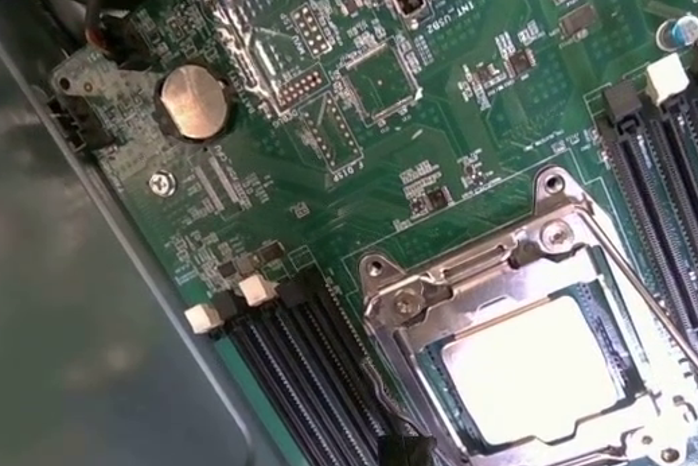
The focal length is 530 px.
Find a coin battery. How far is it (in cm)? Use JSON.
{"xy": [192, 101], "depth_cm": 14.9}
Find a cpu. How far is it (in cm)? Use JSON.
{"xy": [546, 372], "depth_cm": 15.6}
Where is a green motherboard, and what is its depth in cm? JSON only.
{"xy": [339, 177], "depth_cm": 15.5}
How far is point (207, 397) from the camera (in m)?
0.172
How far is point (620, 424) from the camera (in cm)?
15.9
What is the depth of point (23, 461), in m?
0.125
